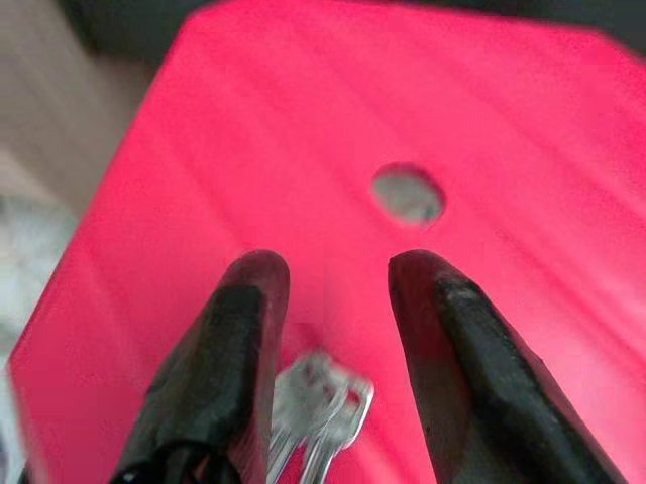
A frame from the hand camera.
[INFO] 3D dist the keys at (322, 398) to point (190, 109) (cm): 15
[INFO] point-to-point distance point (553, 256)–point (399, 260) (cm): 10
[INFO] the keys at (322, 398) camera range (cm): 13
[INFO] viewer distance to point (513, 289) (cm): 16
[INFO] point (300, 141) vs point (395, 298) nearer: point (395, 298)
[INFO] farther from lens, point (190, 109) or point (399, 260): point (190, 109)
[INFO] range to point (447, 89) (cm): 21
